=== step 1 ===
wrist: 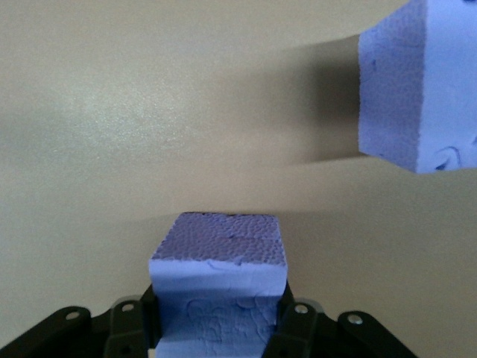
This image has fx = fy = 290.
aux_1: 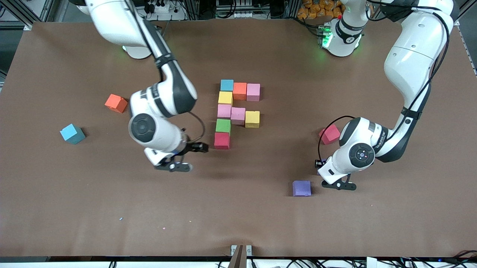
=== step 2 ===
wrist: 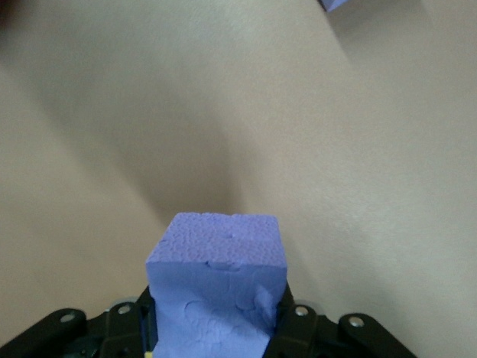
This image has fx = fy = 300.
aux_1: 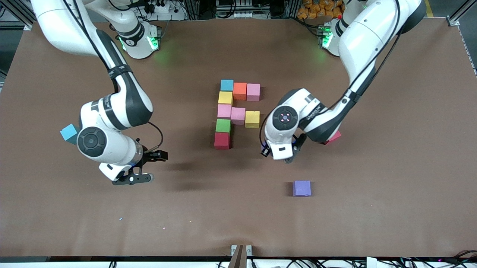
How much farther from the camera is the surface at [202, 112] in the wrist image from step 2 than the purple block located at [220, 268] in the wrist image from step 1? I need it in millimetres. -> 111 millimeters
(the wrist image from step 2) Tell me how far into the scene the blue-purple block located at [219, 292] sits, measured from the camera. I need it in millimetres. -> 120 millimeters
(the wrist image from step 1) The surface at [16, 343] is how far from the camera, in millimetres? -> 92 millimeters
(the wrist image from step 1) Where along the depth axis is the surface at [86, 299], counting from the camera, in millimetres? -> 195 millimeters
